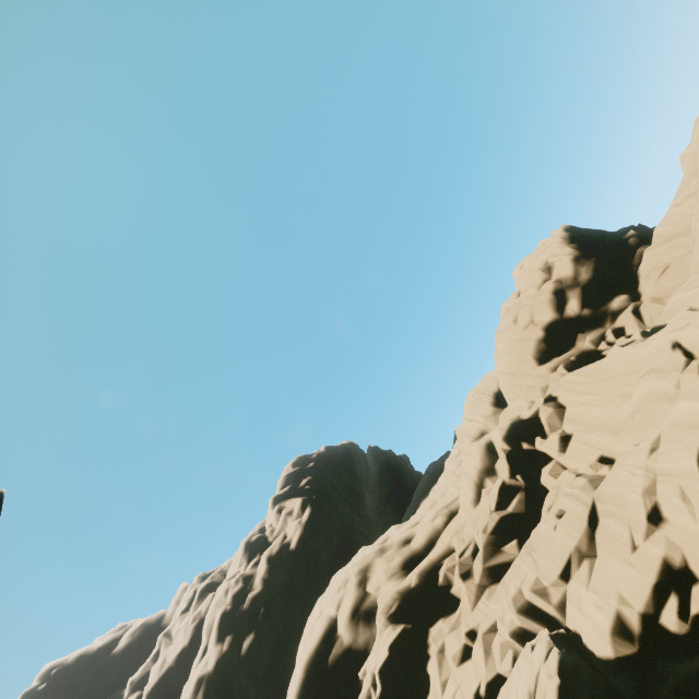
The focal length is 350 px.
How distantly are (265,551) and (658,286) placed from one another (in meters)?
48.3

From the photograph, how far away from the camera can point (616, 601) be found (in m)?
10.9

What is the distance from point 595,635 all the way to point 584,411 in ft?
31.5

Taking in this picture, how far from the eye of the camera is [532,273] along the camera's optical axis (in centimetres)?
2792

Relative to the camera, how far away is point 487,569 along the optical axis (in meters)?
18.1

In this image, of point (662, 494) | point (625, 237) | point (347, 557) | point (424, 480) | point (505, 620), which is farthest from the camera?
point (424, 480)

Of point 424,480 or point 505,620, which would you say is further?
point 424,480

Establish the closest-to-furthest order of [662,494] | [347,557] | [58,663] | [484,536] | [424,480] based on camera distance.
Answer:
[662,494] → [484,536] → [347,557] → [424,480] → [58,663]

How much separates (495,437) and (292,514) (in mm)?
35914

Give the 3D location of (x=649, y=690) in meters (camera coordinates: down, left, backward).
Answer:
(10.25, -9.01, -10.50)

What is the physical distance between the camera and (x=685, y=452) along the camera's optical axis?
986 centimetres

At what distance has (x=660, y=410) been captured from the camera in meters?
12.6

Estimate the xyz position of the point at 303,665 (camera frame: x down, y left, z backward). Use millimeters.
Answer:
(21331, 3131, -23578)

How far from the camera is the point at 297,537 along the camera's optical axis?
43438mm

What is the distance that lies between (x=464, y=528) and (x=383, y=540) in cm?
930

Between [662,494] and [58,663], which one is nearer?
[662,494]

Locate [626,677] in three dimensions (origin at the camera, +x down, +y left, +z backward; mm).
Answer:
(9677, -8163, -10305)

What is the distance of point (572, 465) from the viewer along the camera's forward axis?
17.3 metres

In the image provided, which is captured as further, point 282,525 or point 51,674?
point 51,674

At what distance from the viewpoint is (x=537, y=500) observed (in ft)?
61.1

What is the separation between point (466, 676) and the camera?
1599cm

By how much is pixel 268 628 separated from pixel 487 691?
31.6 metres

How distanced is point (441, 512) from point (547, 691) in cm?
1450
